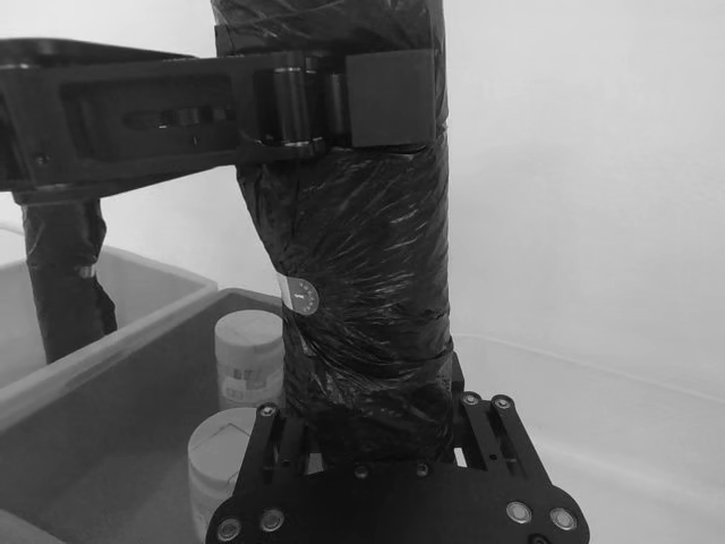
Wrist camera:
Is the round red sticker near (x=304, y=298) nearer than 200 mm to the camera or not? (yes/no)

Yes.

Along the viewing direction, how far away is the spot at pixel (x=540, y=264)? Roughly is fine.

395 mm.

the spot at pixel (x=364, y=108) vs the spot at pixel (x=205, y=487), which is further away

The spot at pixel (x=205, y=487).

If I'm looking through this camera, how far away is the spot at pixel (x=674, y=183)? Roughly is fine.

338 mm.

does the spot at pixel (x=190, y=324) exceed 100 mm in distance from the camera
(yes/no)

Yes.

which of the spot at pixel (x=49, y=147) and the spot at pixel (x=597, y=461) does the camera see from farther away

The spot at pixel (x=597, y=461).

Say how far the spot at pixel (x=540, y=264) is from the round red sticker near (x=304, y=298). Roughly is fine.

342 mm.

